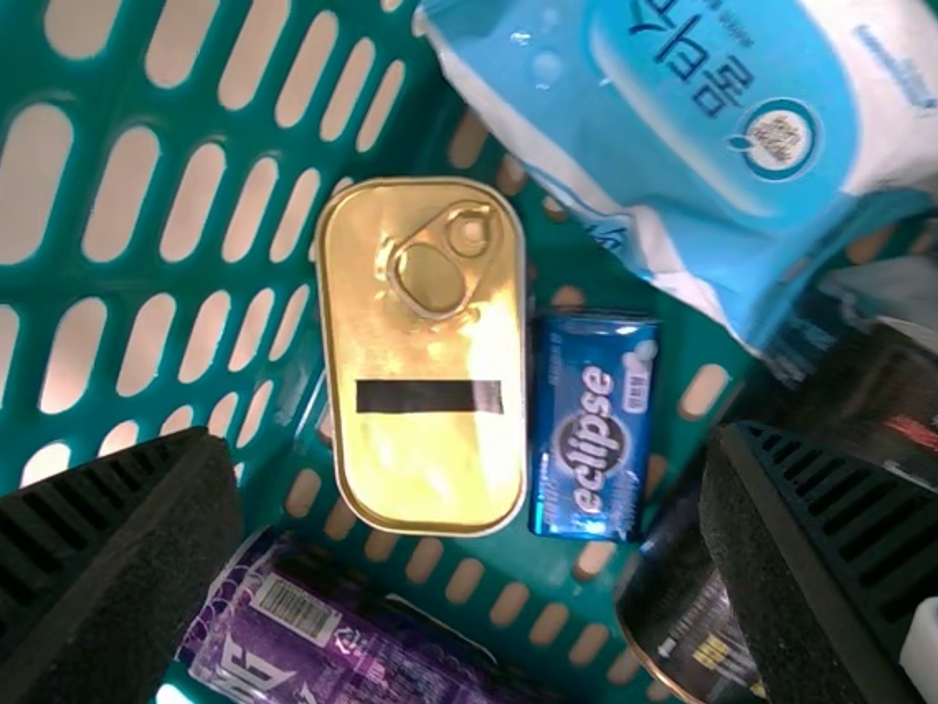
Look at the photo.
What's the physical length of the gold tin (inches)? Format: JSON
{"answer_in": 3.9}
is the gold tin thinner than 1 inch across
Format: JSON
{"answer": false}
